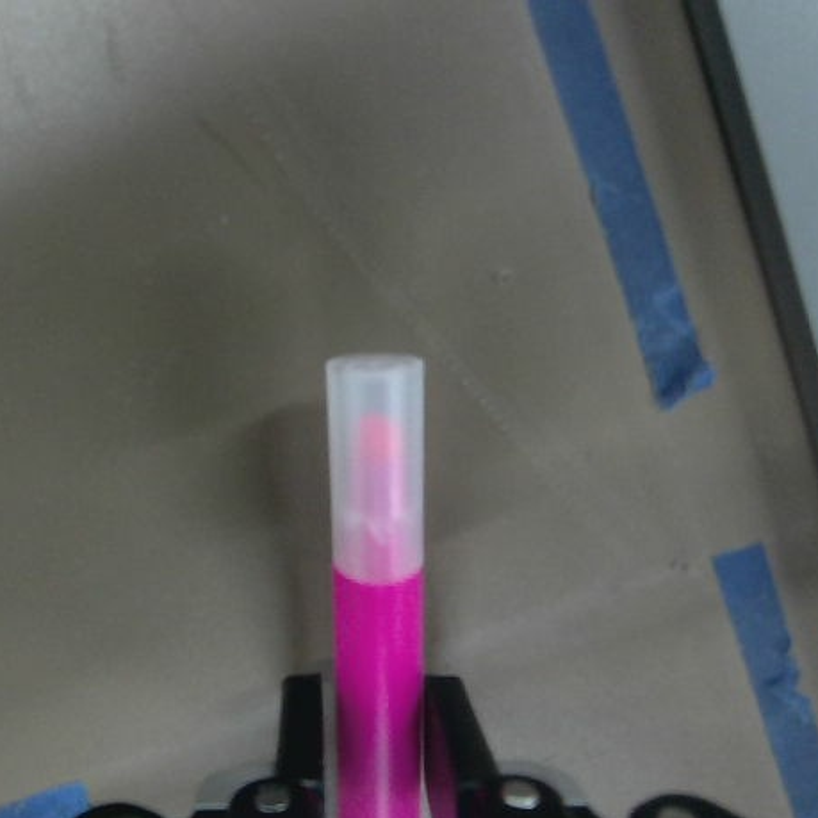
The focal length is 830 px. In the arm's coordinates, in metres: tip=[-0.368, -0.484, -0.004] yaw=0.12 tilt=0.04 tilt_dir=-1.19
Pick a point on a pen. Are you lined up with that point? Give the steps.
Pen: at (371, 391)
Going straight down, the gripper lands at: (371, 727)
Offset right in the picture ≈ -0.001 m
Offset up in the picture ≈ 0.067 m
Picture right, in the arm's axes = (cos(yaw), sin(yaw)) = (cos(0.12), sin(0.12)) = (0.993, 0.120)
Picture up, in the arm's axes = (-sin(yaw), cos(yaw)) = (-0.120, 0.993)
Move = offset right * picture right + offset up * picture up = -0.001 * (0.993, 0.120) + 0.067 * (-0.120, 0.993) = (-0.009, 0.066) m
New position = tip + move = (-0.368, -0.484) + (-0.009, 0.066) = (-0.377, -0.418) m
Distance to move = sqrt((-0.009)^2 + 0.066^2) = 0.067 m
Lined up (within 0.02 m)? 0.067 >= 0.02, so no
